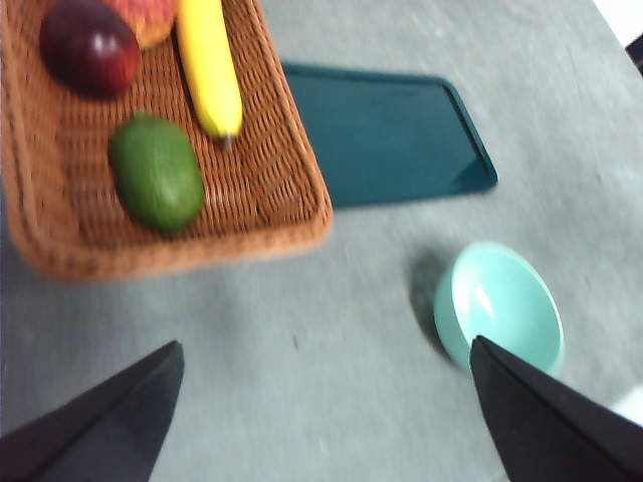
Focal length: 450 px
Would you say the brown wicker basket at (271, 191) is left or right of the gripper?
Left
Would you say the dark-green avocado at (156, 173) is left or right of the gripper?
Left
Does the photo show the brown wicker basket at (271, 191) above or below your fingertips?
Above
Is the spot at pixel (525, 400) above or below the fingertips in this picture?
Below
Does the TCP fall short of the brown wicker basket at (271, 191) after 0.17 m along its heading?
Yes
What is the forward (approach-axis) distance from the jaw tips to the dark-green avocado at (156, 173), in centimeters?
17.8 cm
